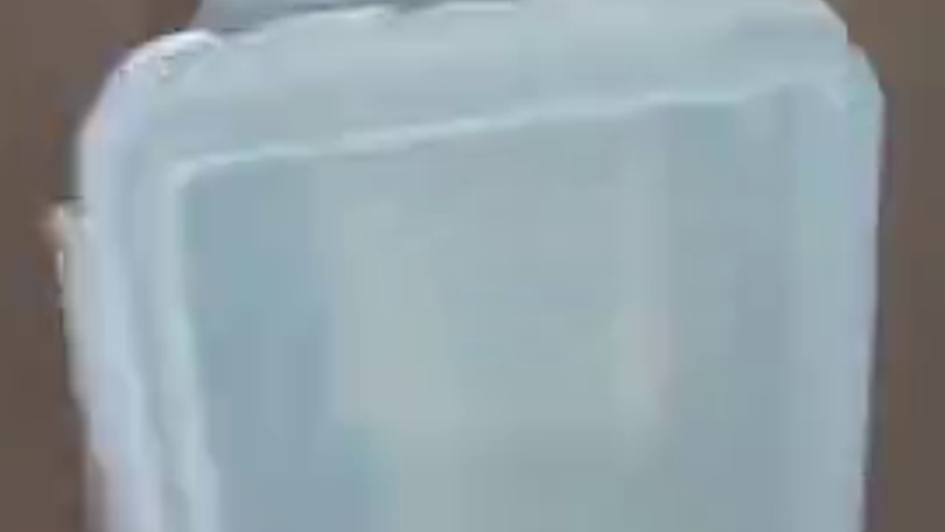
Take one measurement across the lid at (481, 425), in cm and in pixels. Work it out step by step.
Real span ~ 16.5 cm
Opposite edges: (89, 425), (862, 425)
Span in pixels = 862 - 89 = 773 px
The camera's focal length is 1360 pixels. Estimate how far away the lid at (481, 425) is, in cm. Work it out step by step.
Distance = focal length * real span / span in pixels = 1360 * 16.5 / 773 = 29.0 cm
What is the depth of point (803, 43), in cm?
24.9
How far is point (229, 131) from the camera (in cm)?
25.8
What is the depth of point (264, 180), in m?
0.264
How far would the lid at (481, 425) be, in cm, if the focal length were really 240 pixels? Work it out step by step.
Distance = focal length * real span / span in pixels = 240 * 16.5 / 773 = 5.1 cm
